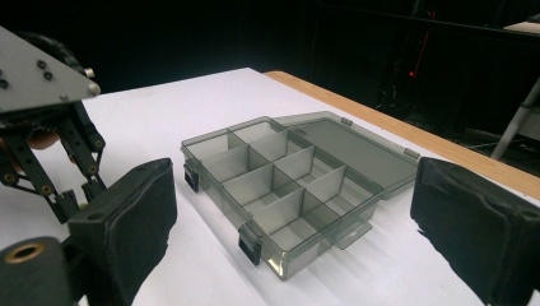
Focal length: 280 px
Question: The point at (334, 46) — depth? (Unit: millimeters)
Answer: Around 1573 millimeters.

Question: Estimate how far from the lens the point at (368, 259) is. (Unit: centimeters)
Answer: Roughly 25.1 centimeters from the viewpoint.

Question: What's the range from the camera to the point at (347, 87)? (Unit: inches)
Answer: It's roughly 65.3 inches from the lens.

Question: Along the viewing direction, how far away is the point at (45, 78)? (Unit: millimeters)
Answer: It's 175 millimeters away.

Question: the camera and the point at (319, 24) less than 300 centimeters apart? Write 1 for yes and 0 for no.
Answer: 1

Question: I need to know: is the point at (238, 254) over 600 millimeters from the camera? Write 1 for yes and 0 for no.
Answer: 0

